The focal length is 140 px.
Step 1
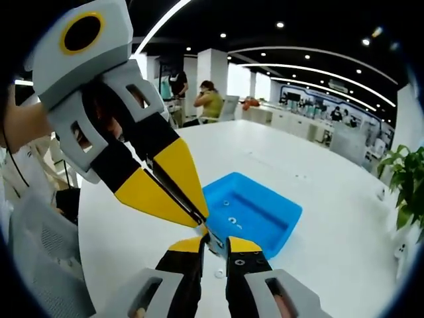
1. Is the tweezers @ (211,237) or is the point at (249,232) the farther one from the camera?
the point at (249,232)
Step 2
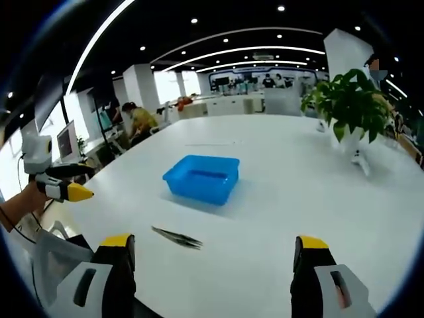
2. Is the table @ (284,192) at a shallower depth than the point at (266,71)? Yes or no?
yes
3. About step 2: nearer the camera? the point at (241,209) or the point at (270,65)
the point at (241,209)
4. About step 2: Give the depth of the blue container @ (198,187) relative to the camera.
314 mm
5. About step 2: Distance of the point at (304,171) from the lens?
342 mm
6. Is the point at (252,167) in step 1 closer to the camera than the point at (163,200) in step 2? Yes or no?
no
